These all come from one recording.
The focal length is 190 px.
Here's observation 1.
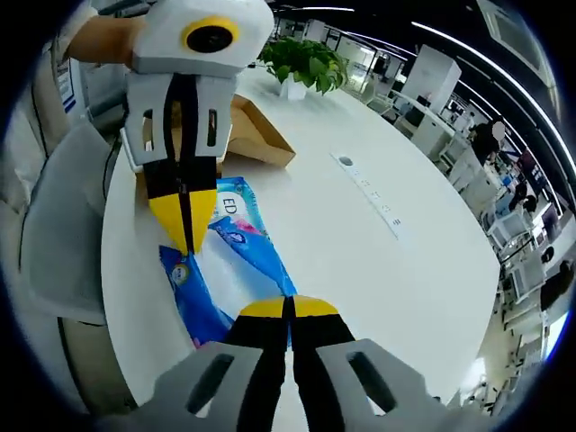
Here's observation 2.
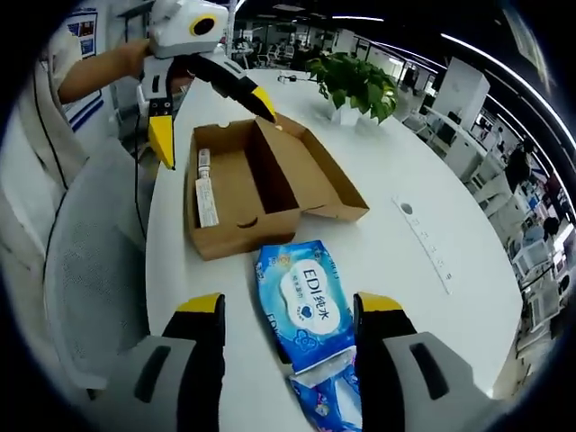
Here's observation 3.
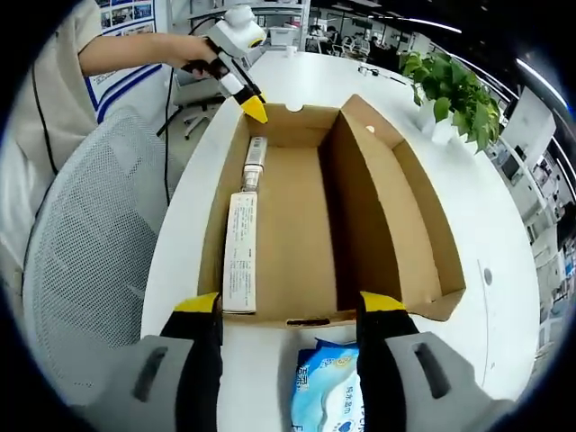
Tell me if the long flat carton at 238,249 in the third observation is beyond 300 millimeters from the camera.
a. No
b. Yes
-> a.
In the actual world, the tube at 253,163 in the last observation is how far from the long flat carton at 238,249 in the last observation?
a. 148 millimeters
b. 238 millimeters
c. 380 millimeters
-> a.
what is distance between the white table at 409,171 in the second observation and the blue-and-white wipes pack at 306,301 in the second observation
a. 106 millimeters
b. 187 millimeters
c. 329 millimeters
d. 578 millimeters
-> d.
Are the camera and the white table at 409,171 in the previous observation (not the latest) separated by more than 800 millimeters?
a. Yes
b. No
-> b.
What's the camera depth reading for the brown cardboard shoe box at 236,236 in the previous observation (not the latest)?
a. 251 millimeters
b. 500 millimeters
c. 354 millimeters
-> a.
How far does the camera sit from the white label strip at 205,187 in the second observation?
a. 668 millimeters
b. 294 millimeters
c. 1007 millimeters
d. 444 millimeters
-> b.
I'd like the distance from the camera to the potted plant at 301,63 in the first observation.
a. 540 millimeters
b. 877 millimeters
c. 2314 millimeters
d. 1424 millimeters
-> a.
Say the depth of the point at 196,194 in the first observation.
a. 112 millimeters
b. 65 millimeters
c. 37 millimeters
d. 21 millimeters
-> a.
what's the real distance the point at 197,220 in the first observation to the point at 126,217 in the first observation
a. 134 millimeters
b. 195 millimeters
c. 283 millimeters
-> c.
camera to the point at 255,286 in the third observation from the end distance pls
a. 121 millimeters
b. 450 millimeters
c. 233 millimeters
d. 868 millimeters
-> a.
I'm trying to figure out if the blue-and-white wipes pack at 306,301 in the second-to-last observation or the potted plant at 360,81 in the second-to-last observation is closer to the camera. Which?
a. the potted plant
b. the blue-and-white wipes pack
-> b.
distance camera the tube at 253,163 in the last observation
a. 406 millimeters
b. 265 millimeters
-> b.
